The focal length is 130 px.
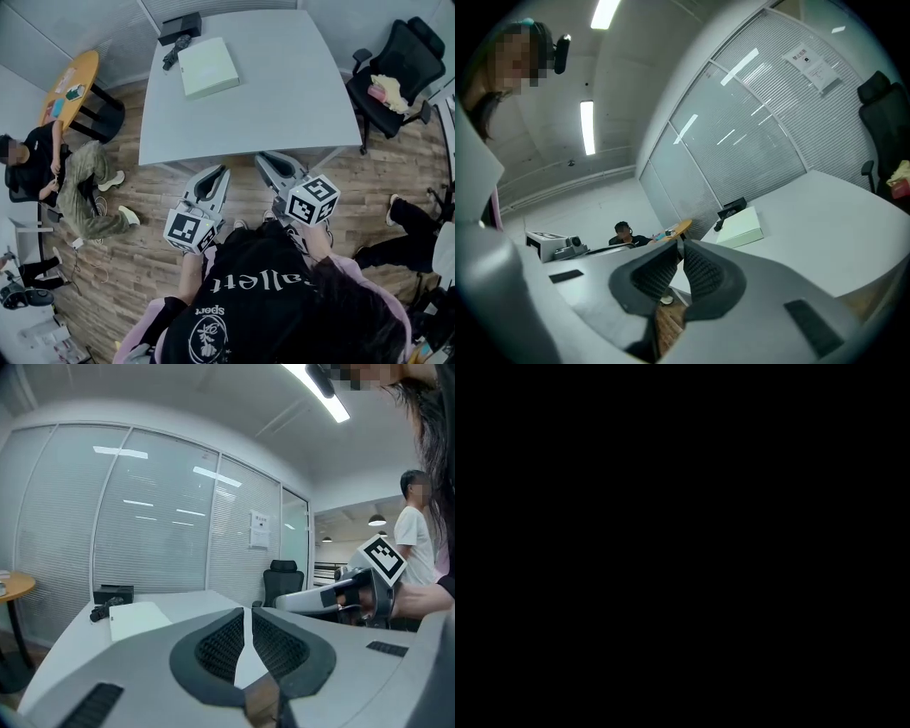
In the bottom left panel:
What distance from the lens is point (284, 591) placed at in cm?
137.4

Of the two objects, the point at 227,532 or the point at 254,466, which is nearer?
the point at 227,532

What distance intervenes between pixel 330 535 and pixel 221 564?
5.949m

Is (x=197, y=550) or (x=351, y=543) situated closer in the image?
(x=197, y=550)

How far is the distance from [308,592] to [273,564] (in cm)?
153.5

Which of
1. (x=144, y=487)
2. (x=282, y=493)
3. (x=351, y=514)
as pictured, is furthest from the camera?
(x=351, y=514)

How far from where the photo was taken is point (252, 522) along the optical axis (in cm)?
156.6

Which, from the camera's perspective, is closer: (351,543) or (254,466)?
(254,466)

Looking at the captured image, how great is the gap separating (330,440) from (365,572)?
10.150 ft

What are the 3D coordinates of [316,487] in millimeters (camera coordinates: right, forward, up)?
(1815, 2196, 1253)

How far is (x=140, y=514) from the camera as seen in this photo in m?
1.048

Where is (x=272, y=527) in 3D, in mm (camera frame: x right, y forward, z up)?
(618, 1721, 260)

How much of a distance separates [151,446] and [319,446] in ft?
9.449

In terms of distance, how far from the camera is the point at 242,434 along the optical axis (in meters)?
1.523

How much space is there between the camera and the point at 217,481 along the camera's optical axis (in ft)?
4.473

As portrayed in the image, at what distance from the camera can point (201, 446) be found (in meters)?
1.280

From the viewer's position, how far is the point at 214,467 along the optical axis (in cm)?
135.7

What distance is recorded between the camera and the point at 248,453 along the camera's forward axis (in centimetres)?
156.5

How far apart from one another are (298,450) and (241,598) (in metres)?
2.931

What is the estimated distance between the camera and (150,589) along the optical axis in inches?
41.84

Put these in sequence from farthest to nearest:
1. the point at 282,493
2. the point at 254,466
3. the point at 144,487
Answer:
the point at 282,493
the point at 254,466
the point at 144,487

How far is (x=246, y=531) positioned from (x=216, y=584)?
0.700m

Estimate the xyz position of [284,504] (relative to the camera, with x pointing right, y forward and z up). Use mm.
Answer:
(886, 1876, 654)
